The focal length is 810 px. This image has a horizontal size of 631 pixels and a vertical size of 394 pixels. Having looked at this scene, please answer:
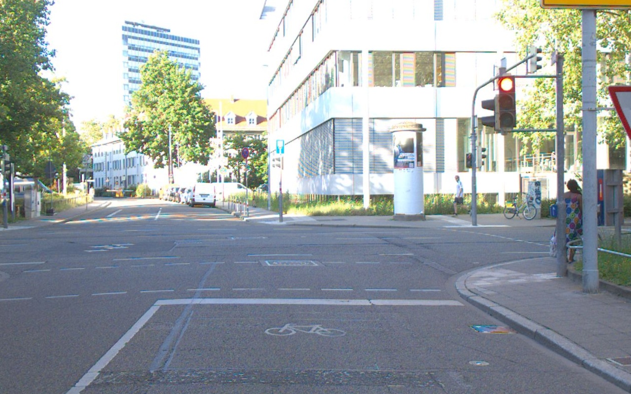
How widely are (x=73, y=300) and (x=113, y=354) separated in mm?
4293

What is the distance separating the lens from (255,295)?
1170 centimetres

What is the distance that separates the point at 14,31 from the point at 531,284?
85.3 feet

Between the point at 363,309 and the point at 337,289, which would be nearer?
the point at 363,309

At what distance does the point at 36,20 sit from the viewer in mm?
35850

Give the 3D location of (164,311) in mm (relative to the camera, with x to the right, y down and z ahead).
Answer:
(-1922, 1390, 10319)

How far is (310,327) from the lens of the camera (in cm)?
923

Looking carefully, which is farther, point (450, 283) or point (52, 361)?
point (450, 283)

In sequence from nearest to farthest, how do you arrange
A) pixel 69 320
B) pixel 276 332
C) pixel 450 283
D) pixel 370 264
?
1. pixel 276 332
2. pixel 69 320
3. pixel 450 283
4. pixel 370 264

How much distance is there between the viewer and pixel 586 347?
800 cm

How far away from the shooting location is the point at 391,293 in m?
12.3

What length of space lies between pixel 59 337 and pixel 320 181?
43961mm

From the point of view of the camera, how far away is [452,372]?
714 centimetres

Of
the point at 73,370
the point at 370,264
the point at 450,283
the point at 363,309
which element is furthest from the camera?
the point at 370,264

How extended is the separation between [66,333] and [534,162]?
4130cm

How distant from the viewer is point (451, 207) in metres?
40.8

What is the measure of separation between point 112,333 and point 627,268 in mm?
7364

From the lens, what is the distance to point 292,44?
67.8 m

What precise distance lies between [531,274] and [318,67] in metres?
40.5

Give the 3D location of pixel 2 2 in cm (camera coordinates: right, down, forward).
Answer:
(-1231, -727, 3178)

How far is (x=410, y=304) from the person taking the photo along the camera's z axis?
11.2 meters

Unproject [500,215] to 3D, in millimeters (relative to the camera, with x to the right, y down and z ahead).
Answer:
(8525, 835, 37491)
